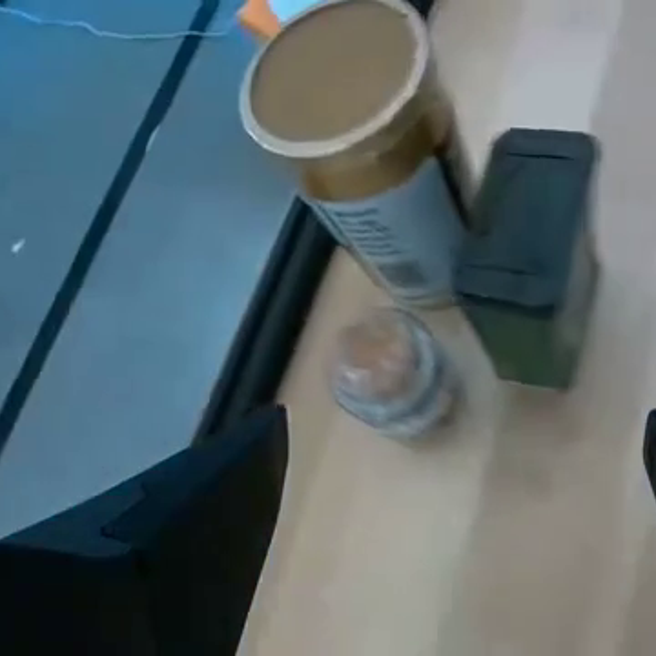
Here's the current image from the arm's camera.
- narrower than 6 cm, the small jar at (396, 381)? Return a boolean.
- true
